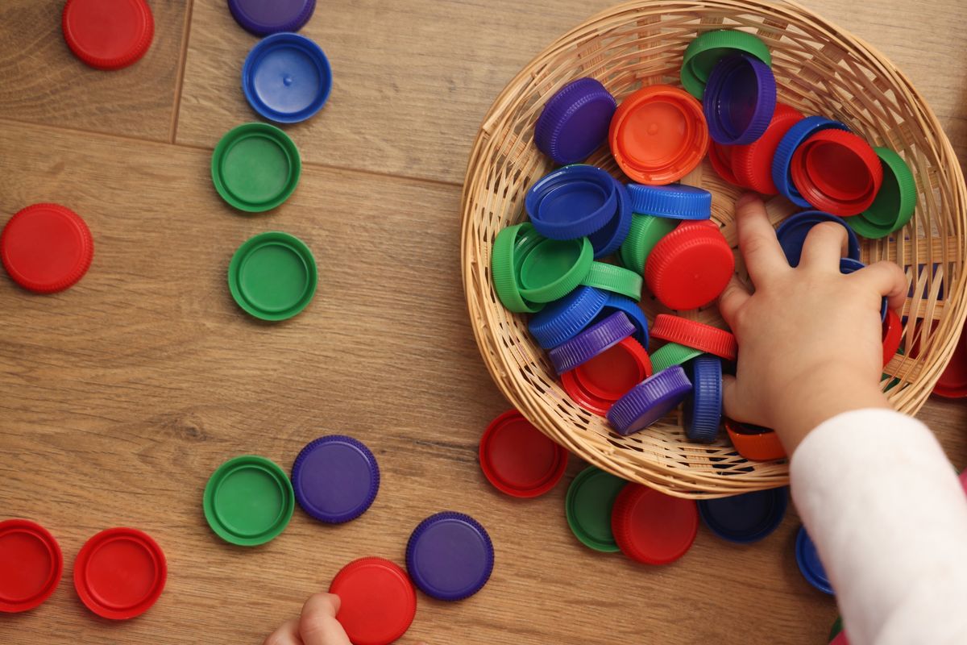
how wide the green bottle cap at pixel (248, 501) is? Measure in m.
0.040 m

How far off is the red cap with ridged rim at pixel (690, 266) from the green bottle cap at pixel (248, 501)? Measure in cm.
21.8 cm

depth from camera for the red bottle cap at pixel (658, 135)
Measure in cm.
51.8 cm

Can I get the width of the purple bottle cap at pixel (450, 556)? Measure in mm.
39 mm

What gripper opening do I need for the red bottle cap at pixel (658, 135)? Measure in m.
0.042 m

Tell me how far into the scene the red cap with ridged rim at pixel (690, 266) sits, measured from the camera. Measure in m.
0.491 m

